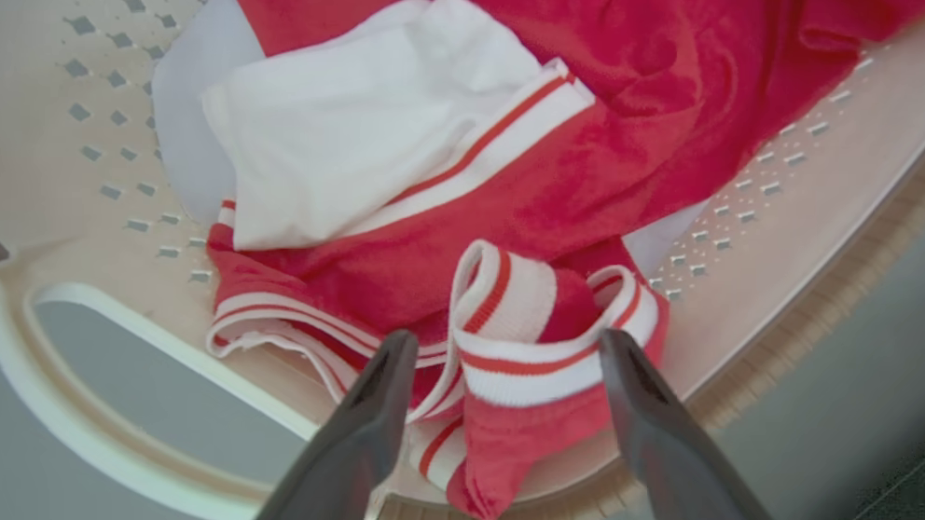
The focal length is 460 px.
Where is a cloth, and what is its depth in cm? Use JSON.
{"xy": [383, 116], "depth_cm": 16.6}
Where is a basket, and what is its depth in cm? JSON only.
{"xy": [44, 211], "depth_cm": 13.7}
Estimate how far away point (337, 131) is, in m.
0.169
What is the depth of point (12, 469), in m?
0.277
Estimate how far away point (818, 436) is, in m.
0.288
